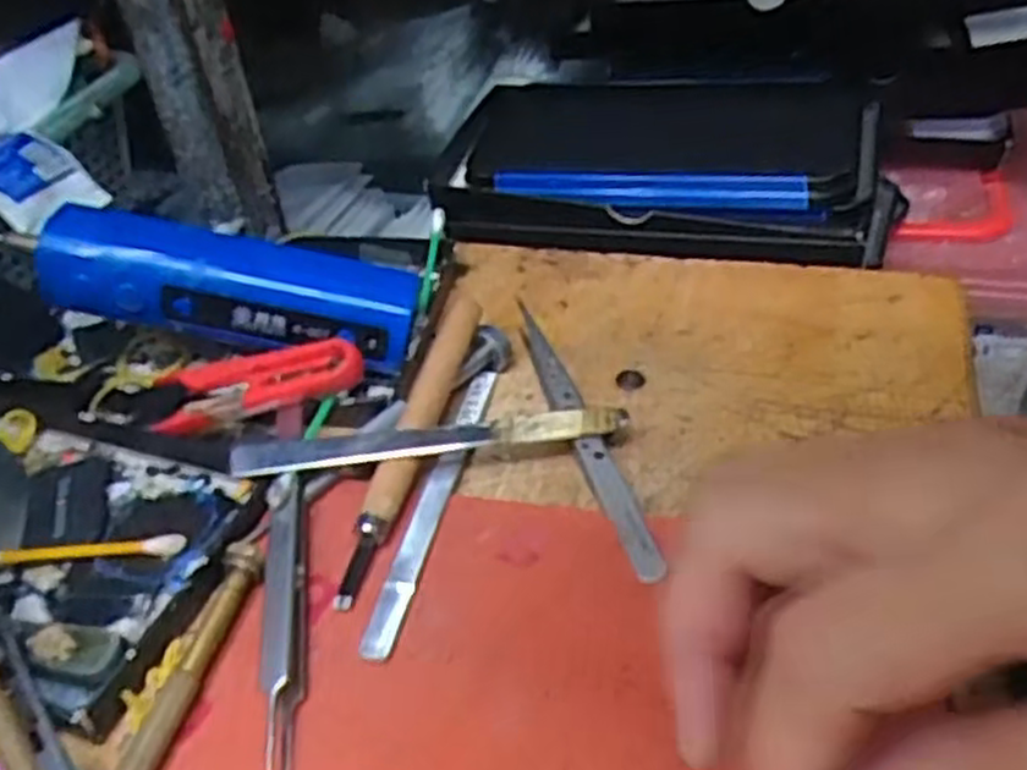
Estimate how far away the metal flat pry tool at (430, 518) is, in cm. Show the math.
Opposite edges: (485, 373), (370, 660)
Actual size parallel to the image plane ≈ 10.0 cm
Size in pixels = √((485 - 370)² + (660 - 373)²) = 309 px
Focal length ≈ 960 px
Distance from the camera = focal length · actual size / size in pixels = 960 · 10.0 / 309 = 31.1 cm
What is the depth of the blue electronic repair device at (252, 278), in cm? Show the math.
Opposite edges: (36, 249), (412, 327)
Actual size parallel to the image plane ≈ 13.8 cm
Size in pixels = √((412 - 36)² + (327 - 249)²) = 384 px
Distance from the camera = focal length · actual size / size in pixels = 960 · 13.8 / 384 = 34.5 cm
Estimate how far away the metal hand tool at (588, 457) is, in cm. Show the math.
Opposite edges: (518, 302), (663, 576)
Actual size parallel to the image plane ≈ 10.7 cm
Size in pixels = √((663 - 518)² + (576 - 302)²) = 310 px
Distance from the camera = focal length · actual size / size in pixels = 960 · 10.7 / 310 = 33.1 cm
